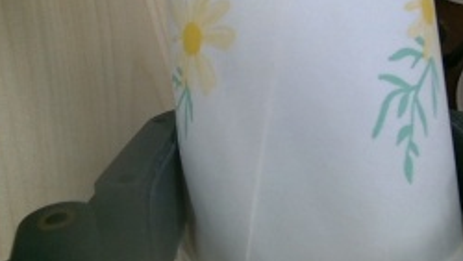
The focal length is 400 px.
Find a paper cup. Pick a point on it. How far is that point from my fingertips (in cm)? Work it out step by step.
Where the fingertips would meet: at (312, 134), depth ≈ 11.2 cm
Paper cup: at (306, 102), depth ≈ 6.6 cm
Forward = object depth - fingertip depth = 6.6 - 11.2 = -4.6 cm
Right of the fingertips ≈ -0.5 cm
Down from the fingertips ≈ -0.8 cm
Total distance = √(forward² + right² + down²) = √((-4.6)² + (-0.5)² + (-0.8)²) = 4.7 cm
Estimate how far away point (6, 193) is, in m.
0.173
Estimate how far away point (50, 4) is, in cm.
20.2
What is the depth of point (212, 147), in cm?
7.2
